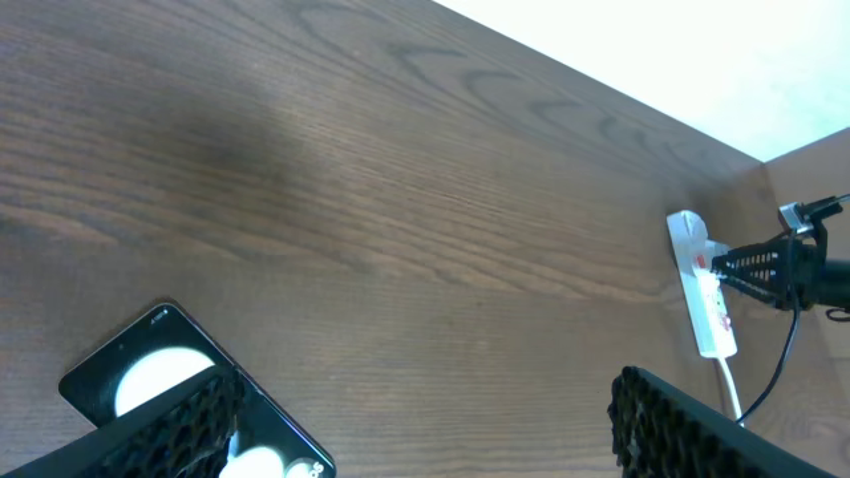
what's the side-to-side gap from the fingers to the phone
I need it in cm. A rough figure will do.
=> 16 to the left
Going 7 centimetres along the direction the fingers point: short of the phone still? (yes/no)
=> Yes.
